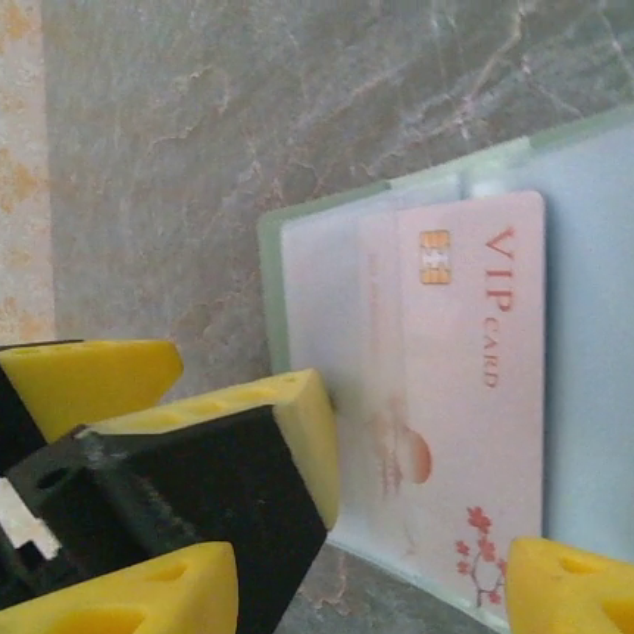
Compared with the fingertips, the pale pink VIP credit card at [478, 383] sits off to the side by 2 cm right.
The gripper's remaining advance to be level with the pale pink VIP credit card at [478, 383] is 4 cm.
